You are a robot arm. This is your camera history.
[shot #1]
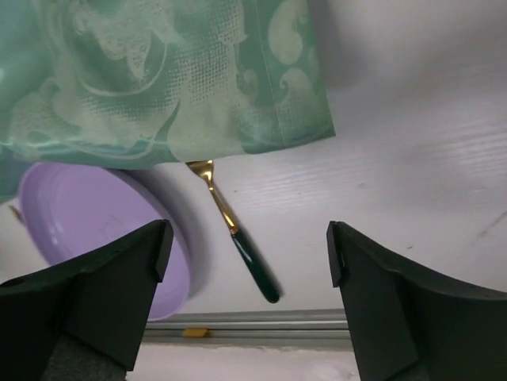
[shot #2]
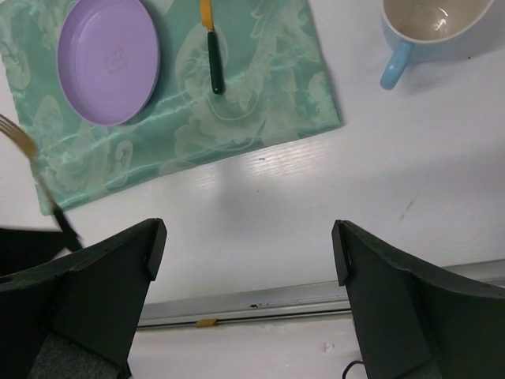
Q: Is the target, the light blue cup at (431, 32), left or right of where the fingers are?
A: right
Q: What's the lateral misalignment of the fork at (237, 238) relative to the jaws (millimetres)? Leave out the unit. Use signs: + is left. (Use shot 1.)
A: 14
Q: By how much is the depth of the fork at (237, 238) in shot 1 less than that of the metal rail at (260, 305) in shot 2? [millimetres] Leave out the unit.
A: 174
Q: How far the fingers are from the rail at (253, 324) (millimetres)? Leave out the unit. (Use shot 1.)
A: 227
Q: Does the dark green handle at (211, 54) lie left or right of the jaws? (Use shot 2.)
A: left
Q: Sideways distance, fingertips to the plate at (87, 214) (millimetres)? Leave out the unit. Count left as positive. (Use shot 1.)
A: 179
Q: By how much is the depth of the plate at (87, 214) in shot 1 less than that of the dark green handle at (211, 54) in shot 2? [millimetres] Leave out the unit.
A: 84
